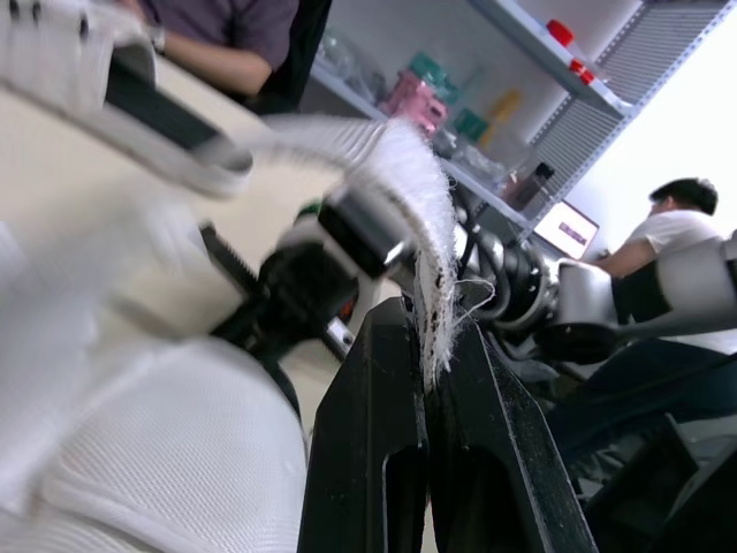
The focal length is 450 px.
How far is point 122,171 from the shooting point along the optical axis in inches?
12.55

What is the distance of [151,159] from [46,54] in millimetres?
92

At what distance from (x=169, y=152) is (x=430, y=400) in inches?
13.53

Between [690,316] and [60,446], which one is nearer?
[60,446]

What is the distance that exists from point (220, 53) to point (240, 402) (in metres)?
0.998

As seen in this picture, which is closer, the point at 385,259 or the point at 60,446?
the point at 60,446

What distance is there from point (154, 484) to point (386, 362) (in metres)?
0.080

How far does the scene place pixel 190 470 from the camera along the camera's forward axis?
0.118m

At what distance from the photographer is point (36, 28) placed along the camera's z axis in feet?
0.991

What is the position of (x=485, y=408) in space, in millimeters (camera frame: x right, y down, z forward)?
(15, 18, 61)

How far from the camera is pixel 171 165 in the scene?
1.142 feet

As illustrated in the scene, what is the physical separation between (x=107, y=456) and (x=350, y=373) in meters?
0.082

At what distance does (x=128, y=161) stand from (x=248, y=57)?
0.786 metres

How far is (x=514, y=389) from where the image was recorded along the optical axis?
6.4 cm

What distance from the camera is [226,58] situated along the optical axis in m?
0.961

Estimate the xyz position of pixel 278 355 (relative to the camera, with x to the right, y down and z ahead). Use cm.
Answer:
(-4.3, 3.6, 20.8)

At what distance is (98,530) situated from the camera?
10.0 centimetres

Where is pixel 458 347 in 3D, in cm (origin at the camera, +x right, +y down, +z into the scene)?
(1.3, 1.1, 6.9)

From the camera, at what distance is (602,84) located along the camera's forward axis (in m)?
1.322

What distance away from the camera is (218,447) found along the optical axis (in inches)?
5.06

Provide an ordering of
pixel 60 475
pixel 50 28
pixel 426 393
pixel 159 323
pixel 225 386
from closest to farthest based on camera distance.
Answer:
pixel 426 393 < pixel 60 475 < pixel 225 386 < pixel 159 323 < pixel 50 28

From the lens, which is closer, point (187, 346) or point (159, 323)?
point (187, 346)

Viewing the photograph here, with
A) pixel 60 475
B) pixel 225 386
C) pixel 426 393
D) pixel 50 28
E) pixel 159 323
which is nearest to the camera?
pixel 426 393
